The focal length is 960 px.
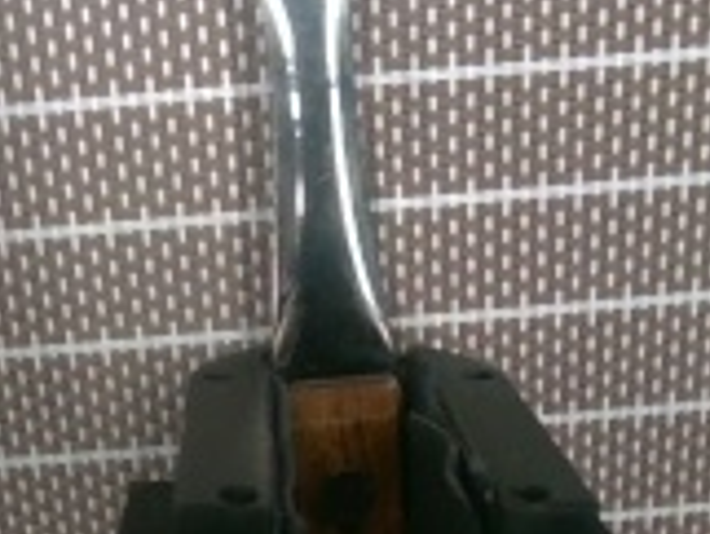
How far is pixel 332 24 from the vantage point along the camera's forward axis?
0.291 feet

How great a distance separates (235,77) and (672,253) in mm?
51

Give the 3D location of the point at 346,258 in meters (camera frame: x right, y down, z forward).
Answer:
(-0.001, -0.001, 0.092)

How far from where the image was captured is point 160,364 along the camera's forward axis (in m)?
0.106

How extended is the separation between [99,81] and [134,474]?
0.145 ft

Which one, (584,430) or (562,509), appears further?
(584,430)

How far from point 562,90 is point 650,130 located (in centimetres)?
1.0

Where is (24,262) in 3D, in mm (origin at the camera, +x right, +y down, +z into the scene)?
(-36, -1, 102)

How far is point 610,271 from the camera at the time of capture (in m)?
0.108

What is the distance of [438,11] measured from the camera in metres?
0.101

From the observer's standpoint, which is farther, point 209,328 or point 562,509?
point 209,328

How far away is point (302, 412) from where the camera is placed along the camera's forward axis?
0.086 m

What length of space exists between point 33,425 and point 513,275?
0.185 ft

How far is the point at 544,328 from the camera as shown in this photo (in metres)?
0.109

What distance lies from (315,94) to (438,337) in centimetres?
2.7

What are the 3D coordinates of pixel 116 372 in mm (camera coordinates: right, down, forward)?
(-27, 12, 106)

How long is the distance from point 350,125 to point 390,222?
0.011m

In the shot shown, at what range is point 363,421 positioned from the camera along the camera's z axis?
8.6cm

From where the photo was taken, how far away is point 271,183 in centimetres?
9.9

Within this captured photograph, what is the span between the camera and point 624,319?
0.110 m
